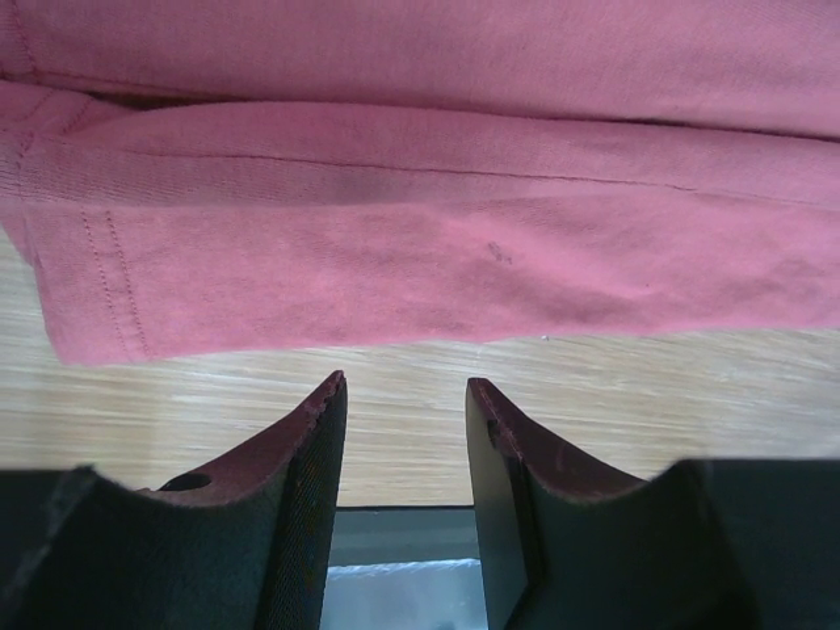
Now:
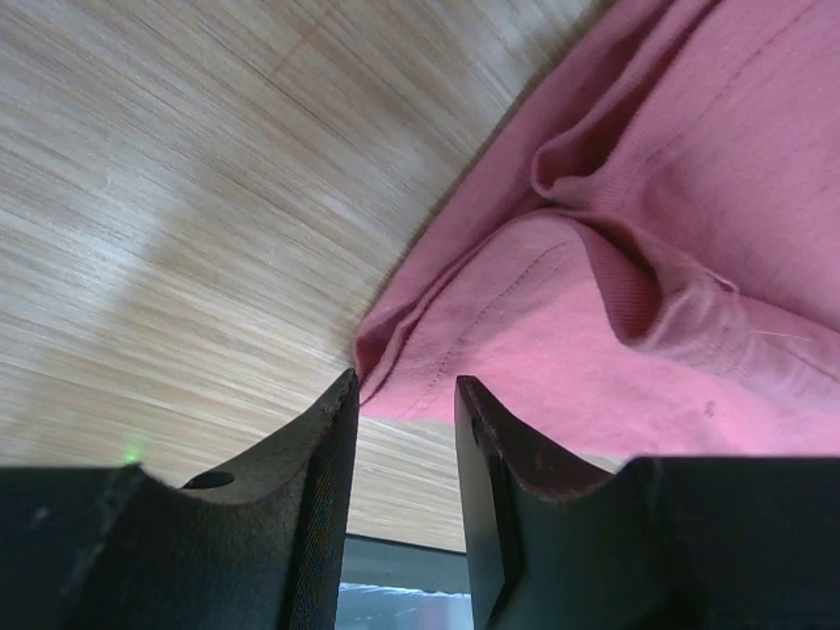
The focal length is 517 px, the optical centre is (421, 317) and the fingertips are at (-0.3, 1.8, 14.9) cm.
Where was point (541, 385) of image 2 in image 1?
[256, 279]
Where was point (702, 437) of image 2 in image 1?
[523, 290]
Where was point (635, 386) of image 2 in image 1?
[365, 249]
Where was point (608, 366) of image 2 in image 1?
[305, 235]
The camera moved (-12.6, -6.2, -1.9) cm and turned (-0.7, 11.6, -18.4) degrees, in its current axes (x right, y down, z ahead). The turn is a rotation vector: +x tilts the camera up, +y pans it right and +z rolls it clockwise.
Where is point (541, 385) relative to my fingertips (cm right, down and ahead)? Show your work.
In image 1: (256, 279)
Lens distortion: small
Corrected for the turn = (256, 279) rotated by (0.7, -11.6, 18.4) degrees = (157, 197)
Disparity in x = 157 - 541 = -384 px
Pixels from centre = 157 - 421 = -264 px
Depth = (focal length · move right - pixels from centre · move ahead) / disparity = (517 · (-12.6) - (-264) · (-1.9)) / (-384) = (-6514.2 - 501.6) / (-384) = -7015.8 / (-384) = 18.3 cm
Right of the camera = (x - centre x) · depth / focal length = (541 - 421) · 18.3 / 517 = 4.2 cm
Down from the camera = (y - centre y) · depth / focal length = (385 - 317) · 18.3 / 517 = 2.4 cm
From the fingertips = (right, down, depth) - fingertips = (4.2, 2.4, 18.3) - (-0.3, 1.8, 14.9) = (4.5, 0.6, 3.4) cm
Between the fingers? no
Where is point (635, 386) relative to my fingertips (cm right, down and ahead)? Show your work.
In image 1: (365, 249)
Lens distortion: small
Corrected for the turn = (365, 249) rotated by (0.7, -11.6, 18.4) degrees = (284, 208)
Disparity in x = 284 - 635 = -351 px
Pixels from centre = 284 - 421 = -137 px
Depth = (focal length · move right - pixels from centre · move ahead) / disparity = (517 · (-12.6) - (-137) · (-1.9)) / (-351) = (-6514.2 - 260.3) / (-351) = -6774.5 / (-351) = 19.3 cm
Right of the camera = (x - centre x) · depth / focal length = (635 - 421) · 19.3 / 517 = 8.0 cm
Down from the camera = (y - centre y) · depth / focal length = (386 - 317) · 19.3 / 517 = 2.6 cm
From the fingertips = (right, down, depth) - fingertips = (8.0, 2.6, 19.3) - (-0.3, 1.8, 14.9) = (8.3, 0.8, 4.4) cm
Between the fingers? no
